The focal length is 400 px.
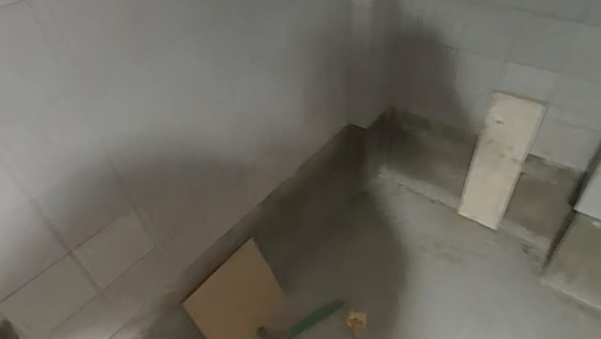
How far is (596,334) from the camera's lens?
1.229m

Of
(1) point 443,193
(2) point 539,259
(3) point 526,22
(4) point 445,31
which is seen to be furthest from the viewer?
(1) point 443,193

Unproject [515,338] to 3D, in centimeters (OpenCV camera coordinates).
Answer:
(68.4, 53.8, 128.6)

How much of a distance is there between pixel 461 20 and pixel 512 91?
272mm

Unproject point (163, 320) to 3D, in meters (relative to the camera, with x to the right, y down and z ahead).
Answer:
(-0.377, 0.413, 1.110)

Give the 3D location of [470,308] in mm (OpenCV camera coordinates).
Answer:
(578, 471, 1374)

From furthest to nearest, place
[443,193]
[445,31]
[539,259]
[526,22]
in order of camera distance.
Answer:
[443,193]
[539,259]
[445,31]
[526,22]

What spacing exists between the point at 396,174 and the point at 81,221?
1244 mm

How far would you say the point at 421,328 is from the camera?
4.328 feet

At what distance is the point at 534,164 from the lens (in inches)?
51.33

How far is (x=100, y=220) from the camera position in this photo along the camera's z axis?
0.829 meters

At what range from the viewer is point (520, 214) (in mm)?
1457

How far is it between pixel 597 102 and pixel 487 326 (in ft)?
2.483

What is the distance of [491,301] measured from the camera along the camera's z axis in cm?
137.9

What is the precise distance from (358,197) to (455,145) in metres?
0.534

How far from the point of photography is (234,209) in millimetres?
1091

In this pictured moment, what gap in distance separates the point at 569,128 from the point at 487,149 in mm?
263

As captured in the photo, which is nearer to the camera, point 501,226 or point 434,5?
point 434,5

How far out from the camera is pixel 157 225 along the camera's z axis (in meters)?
0.929

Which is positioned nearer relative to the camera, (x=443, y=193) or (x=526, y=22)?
(x=526, y=22)

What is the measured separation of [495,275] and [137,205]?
122.5 centimetres

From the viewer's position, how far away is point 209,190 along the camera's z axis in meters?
0.944
